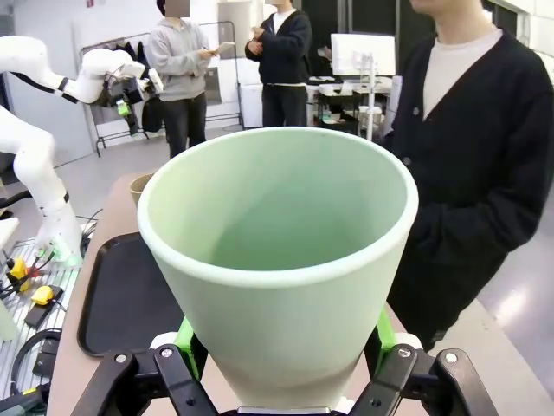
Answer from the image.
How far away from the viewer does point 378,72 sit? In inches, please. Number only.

112.0

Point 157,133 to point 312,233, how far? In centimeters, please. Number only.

435.9

